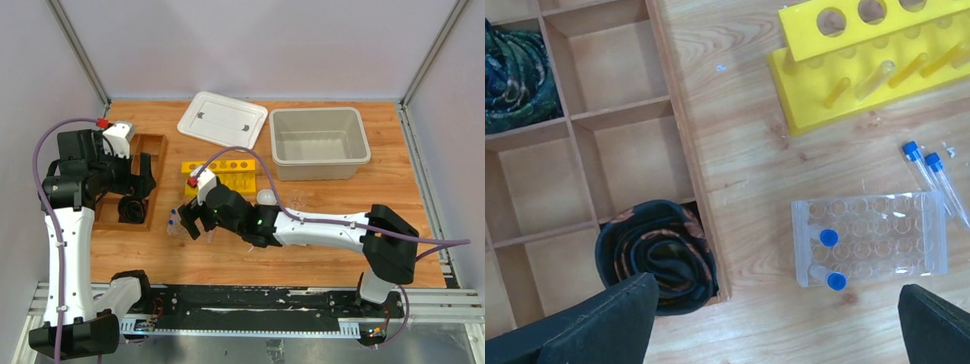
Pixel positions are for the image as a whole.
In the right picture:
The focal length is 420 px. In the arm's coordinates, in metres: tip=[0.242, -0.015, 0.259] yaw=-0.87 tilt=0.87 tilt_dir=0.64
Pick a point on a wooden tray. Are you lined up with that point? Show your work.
Wooden tray: pixel (501, 179)
Spot straight below the gripper: (759, 252)
Error right in the image ≈ -0.228 m
Error up in the image ≈ 0.060 m
Image right, in the arm's axes = (cos(yaw), sin(yaw)) = (cos(-0.87), sin(-0.87)) = (0.645, -0.764)
Image up, in the arm's axes = (-sin(yaw), cos(yaw)) = (0.764, 0.645)
Move = error right × image right + error up × image up = -0.228 × (0.645, -0.764) + 0.060 × (0.764, 0.645) = (-0.101, 0.213) m
Goal = tip + move = (0.242, -0.015) + (-0.101, 0.213) = (0.141, 0.198) m
Length of the move = √((-0.101)² + 0.213²) = 0.236 m
Lined up (within 0.02 m)? 0.236 ≥ 0.02, so no
